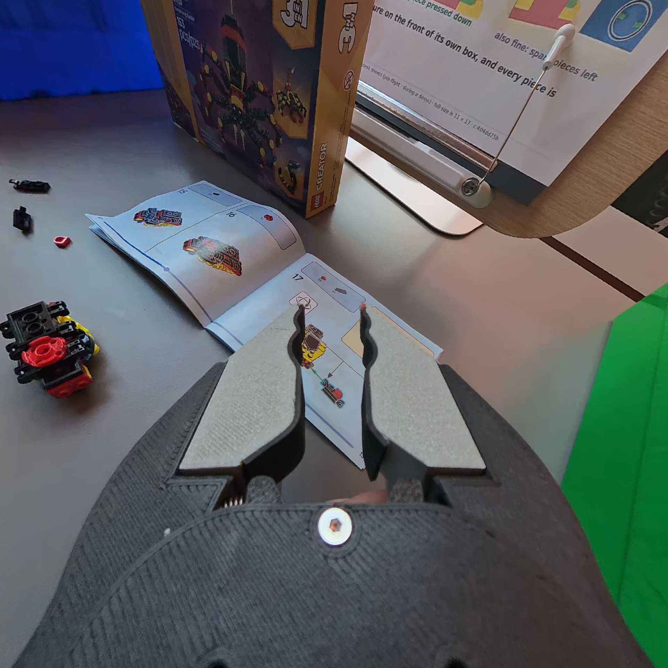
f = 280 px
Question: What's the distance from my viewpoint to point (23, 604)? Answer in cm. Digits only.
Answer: 11.0

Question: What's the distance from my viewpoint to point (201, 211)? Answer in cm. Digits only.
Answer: 21.9

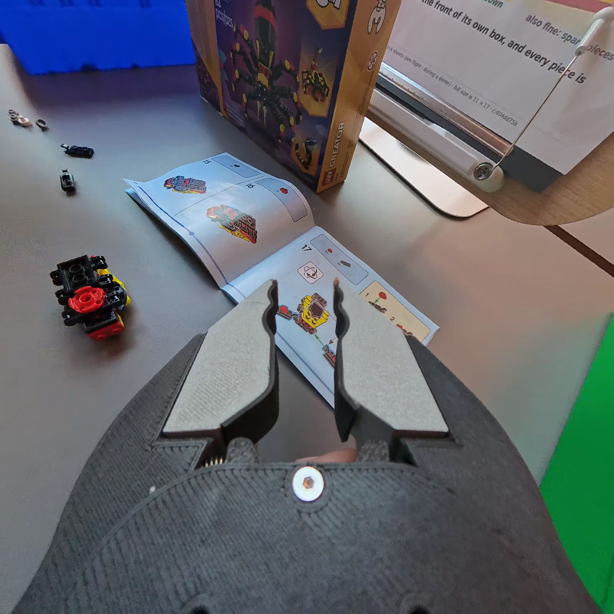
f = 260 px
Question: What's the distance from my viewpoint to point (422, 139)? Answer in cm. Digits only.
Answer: 20.0

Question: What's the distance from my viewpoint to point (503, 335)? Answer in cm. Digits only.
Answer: 20.8

